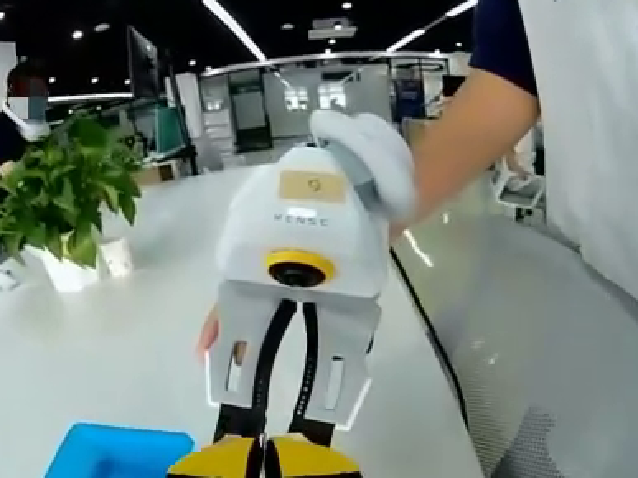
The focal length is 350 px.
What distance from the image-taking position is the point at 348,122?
13.7 cm

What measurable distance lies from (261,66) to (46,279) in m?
5.354

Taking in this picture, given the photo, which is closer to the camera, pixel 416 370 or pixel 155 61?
pixel 416 370

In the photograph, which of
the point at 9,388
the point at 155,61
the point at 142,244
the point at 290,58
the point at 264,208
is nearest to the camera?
the point at 264,208

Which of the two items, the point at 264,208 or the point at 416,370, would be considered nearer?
the point at 264,208

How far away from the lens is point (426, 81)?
5403 mm

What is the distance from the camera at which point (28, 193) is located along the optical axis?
44.7 cm

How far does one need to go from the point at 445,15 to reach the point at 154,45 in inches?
175.11

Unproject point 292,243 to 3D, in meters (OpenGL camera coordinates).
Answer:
(-0.009, -0.001, -0.119)

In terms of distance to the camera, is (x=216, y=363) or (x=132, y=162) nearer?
(x=216, y=363)

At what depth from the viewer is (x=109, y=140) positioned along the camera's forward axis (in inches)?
21.98

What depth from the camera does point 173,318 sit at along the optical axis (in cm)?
46.5

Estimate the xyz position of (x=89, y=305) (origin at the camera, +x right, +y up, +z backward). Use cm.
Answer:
(-40.6, -11.2, -51.4)

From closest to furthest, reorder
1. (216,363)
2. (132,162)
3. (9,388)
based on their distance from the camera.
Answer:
1. (216,363)
2. (9,388)
3. (132,162)

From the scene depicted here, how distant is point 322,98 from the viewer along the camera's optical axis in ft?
17.838

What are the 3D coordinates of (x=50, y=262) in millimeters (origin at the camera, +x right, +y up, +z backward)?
(-529, -33, -540)

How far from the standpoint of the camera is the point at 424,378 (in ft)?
1.090

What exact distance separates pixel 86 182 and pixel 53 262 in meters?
0.192

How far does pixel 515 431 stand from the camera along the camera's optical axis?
0.799 ft

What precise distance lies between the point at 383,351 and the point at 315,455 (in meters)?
0.303

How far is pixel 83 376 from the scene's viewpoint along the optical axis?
0.341 m

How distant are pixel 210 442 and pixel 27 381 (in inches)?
12.07

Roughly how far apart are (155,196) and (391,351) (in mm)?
1261
